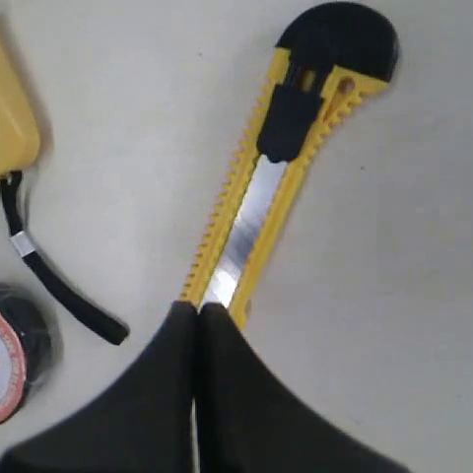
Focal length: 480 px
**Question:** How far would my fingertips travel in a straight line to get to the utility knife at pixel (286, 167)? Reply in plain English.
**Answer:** approx 0.077 m

